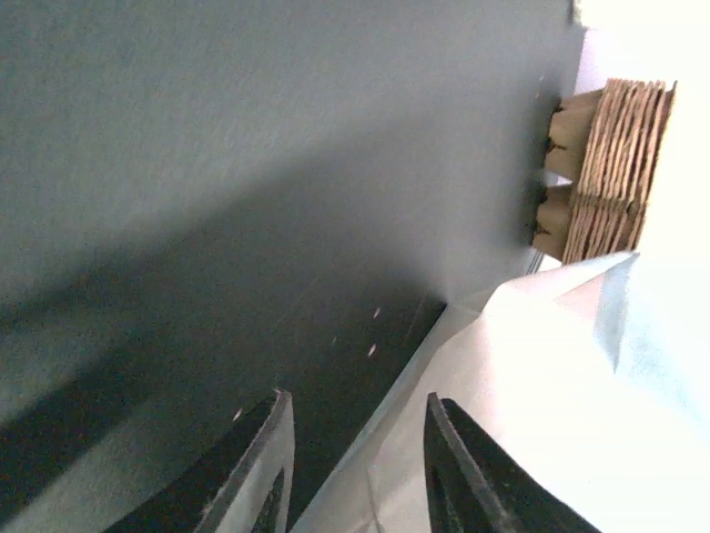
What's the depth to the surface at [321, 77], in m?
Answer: 0.113m
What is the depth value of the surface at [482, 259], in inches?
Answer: 12.8in
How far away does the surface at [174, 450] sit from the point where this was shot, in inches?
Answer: 4.0in
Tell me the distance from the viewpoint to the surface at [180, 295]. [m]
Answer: 0.092m
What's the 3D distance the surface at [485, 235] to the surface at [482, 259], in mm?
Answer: 19mm
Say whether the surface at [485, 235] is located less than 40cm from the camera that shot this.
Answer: yes
